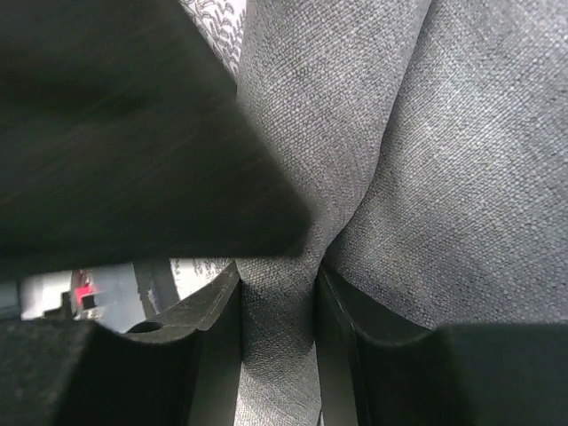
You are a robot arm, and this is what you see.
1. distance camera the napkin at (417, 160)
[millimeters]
107 mm
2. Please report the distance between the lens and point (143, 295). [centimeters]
40.1 cm
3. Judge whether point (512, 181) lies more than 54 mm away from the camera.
yes
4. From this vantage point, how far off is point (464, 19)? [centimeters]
9.3 cm
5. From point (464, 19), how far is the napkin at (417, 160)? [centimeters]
3.9 cm
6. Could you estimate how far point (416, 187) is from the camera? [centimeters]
10.9 cm
